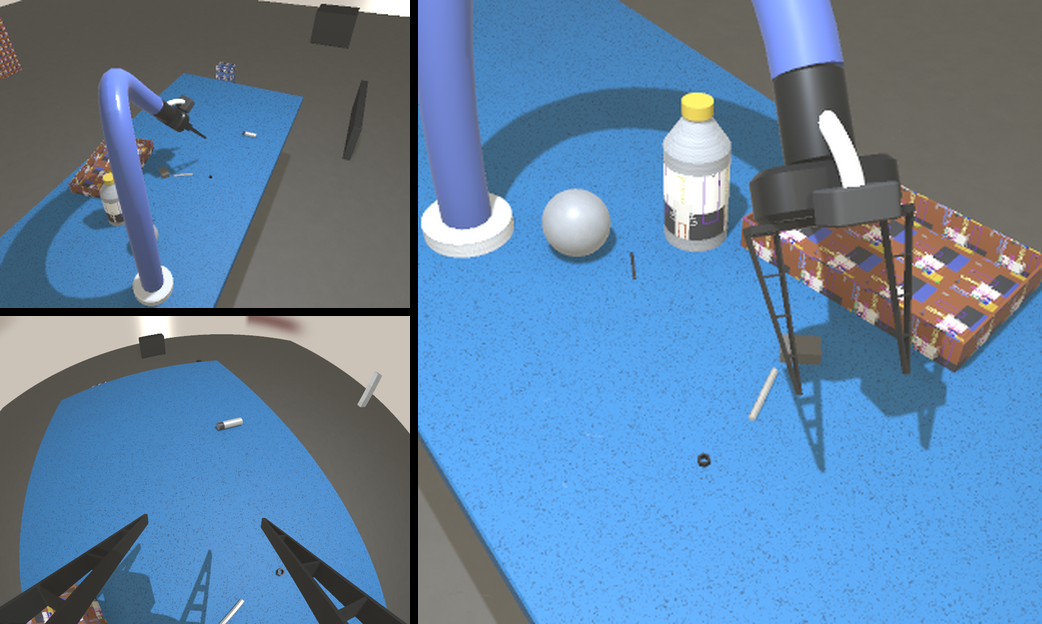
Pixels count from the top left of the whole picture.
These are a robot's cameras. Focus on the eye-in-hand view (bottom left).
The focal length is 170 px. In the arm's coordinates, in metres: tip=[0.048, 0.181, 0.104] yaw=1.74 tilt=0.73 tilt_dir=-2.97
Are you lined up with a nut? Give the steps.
Nut: at (282, 571)
Spot straight below the gripper: (203, 547)
Error right in the picture ≈ 0.100 m
Error up in the picture ≈ -0.036 m
Picture right, in the arm's axes = (cos(yaw), sin(yaw)) = (cos(1.74), sin(1.74)) = (-0.168, 0.986)
Picture up, in the arm's axes = (-sin(yaw), cos(yaw)) = (-0.986, -0.168)
Move = error right * picture right + error up * picture up = 0.100 * (-0.168, 0.986) + (-0.036) * (-0.986, -0.168) = (0.019, 0.105) m
Target = tip + move = (0.048, 0.181) + (0.019, 0.105) = (0.067, 0.286) m
Length of the move = sqrt(0.019^2 + 0.105^2) = 0.107 m
Lined up (within 0.02 m)? 0.107 >= 0.02, so no
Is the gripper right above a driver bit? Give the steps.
Driver bit: at (232, 612)
Spot straight below the gripper: (203, 547)
Error right in the picture ≈ 0.036 m
Error up in the picture ≈ -0.081 m
Picture right, in the arm's axes = (cos(yaw), sin(yaw)) = (cos(1.74), sin(1.74)) = (-0.168, 0.986)
Picture up, in the arm's axes = (-sin(yaw), cos(yaw)) = (-0.986, -0.168)
Move = error right * picture right + error up * picture up = 0.036 * (-0.168, 0.986) + (-0.081) * (-0.986, -0.168) = (0.074, 0.049) m
Target = tip + move = (0.048, 0.181) + (0.074, 0.049) = (0.122, 0.230) m
Length of the move = sqrt(0.074^2 + 0.049^2) = 0.089 m
Lined up (within 0.02 m)? 0.089 >= 0.02, so no
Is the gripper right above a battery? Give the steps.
Battery: at (229, 423)
Spot straight below the gripper: (203, 547)
Error right in the picture ≈ 0.040 m
Error up in the picture ≈ 0.212 m
Picture right, in the arm's axes = (cos(yaw), sin(yaw)) = (cos(1.74), sin(1.74)) = (-0.168, 0.986)
Picture up, in the arm's axes = (-sin(yaw), cos(yaw)) = (-0.986, -0.168)
Move = error right * picture right + error up * picture up = 0.040 * (-0.168, 0.986) + 0.212 * (-0.986, -0.168) = (-0.216, 0.004) m
Target = tip + move = (0.048, 0.181) + (-0.216, 0.004) = (-0.168, 0.185) m
Length of the move = sqrt((-0.216)^2 + 0.004^2) = 0.216 m
Lined up (within 0.02 m)? 0.216 >= 0.02, so no
